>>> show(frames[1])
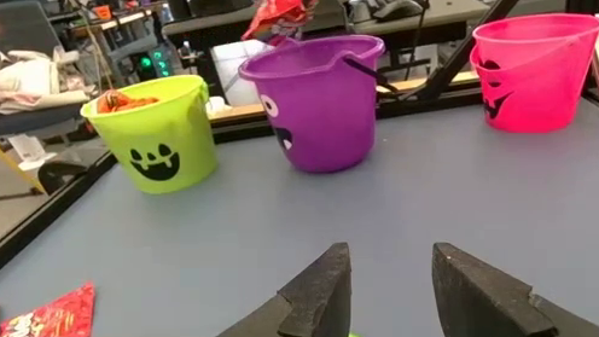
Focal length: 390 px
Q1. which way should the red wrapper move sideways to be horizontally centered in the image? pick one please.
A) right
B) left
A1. A

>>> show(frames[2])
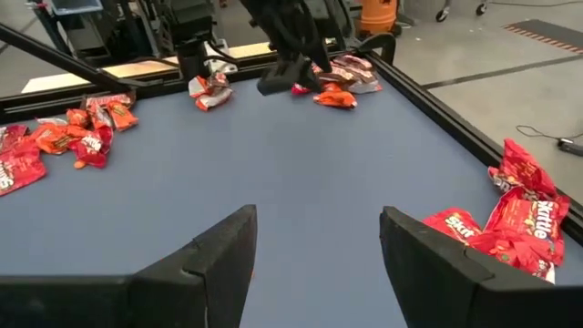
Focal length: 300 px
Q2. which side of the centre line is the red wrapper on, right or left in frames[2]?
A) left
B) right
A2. B

